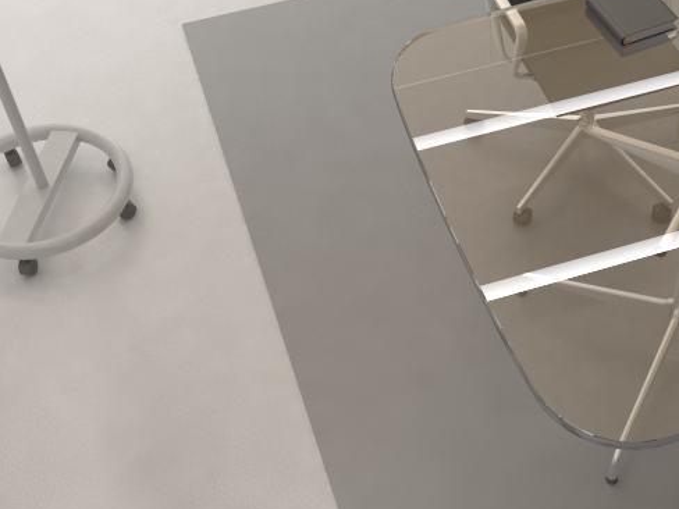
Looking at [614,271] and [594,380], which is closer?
[594,380]

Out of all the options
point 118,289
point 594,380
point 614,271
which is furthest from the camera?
point 118,289

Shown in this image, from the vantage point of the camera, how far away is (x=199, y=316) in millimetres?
3529

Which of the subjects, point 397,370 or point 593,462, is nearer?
point 593,462

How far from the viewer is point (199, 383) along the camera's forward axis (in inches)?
133

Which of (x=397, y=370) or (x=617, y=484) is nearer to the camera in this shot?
(x=617, y=484)

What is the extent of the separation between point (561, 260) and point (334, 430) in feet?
3.00

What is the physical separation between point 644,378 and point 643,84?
873mm

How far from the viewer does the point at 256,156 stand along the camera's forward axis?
3939 millimetres

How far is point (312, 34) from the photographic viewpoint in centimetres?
432

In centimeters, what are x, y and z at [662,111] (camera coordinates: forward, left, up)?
(285, -75, 33)

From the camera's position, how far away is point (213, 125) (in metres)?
4.06

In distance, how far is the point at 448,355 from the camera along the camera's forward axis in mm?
3339

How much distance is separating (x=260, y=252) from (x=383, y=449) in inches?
31.2

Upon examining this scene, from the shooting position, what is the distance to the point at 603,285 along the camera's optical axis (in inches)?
99.2

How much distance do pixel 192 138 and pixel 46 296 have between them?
0.73 metres

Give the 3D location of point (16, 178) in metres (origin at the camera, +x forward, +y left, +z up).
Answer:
(3.98, 1.00, 0.23)

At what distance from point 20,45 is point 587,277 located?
2592 mm

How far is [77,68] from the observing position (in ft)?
14.2

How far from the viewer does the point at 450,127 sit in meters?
2.88

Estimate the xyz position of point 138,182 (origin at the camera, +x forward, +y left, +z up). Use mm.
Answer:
(3917, 615, 217)

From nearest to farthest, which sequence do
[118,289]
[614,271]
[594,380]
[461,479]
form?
[594,380] → [614,271] → [461,479] → [118,289]

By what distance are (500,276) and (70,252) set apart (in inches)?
64.2
